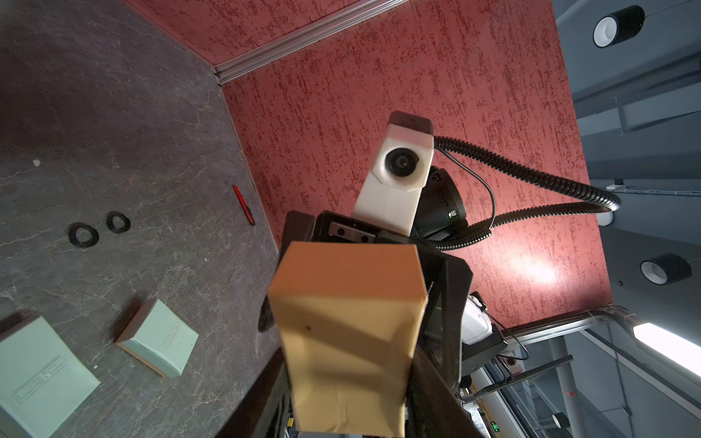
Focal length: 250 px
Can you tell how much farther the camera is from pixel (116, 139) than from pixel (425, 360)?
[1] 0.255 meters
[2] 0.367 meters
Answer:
[1]
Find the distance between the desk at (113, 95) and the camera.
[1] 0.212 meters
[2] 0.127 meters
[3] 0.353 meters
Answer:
[3]
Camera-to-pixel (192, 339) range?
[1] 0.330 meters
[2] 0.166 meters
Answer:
[1]
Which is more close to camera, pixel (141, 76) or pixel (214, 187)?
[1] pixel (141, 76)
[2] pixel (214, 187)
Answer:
[1]
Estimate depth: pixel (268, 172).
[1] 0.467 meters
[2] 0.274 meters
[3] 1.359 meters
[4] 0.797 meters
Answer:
[4]
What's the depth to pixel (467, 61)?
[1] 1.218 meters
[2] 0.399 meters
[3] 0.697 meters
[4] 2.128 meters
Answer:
[3]
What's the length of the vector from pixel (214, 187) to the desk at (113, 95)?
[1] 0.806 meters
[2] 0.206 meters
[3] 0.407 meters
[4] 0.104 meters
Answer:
[2]
